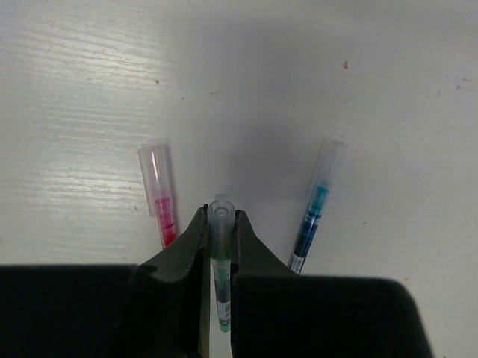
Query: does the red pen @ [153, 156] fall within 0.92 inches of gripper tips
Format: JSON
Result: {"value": false}
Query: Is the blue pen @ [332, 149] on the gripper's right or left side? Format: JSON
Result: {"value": "right"}
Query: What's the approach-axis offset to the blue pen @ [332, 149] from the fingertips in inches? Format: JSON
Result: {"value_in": 2.1}
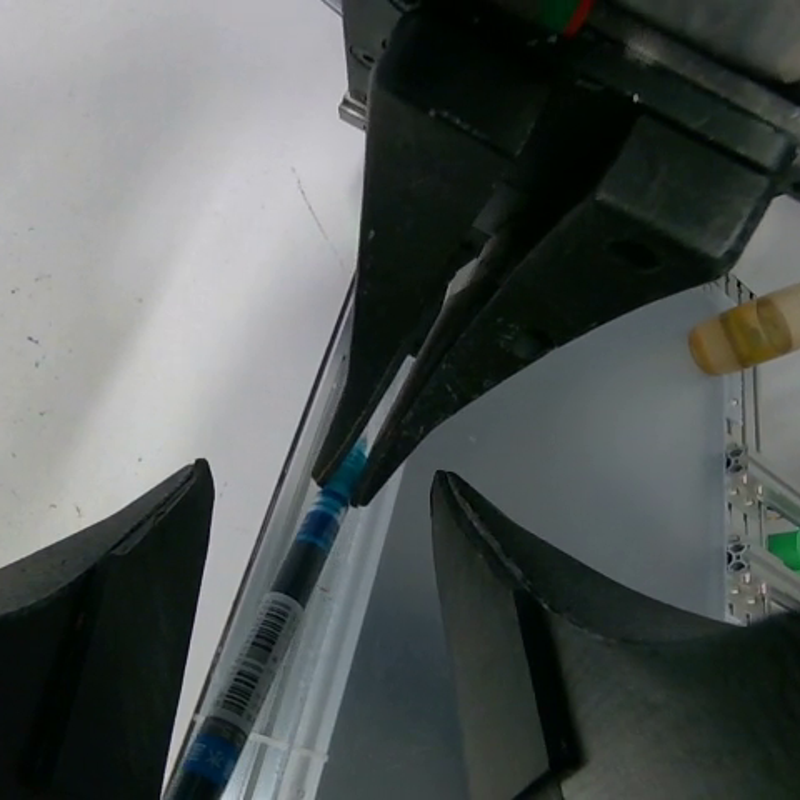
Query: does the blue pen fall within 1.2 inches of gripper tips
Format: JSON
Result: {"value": false}
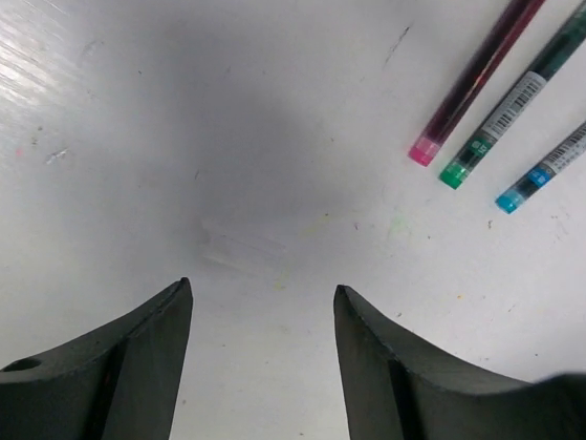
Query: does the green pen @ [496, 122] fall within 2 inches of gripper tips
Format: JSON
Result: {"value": false}
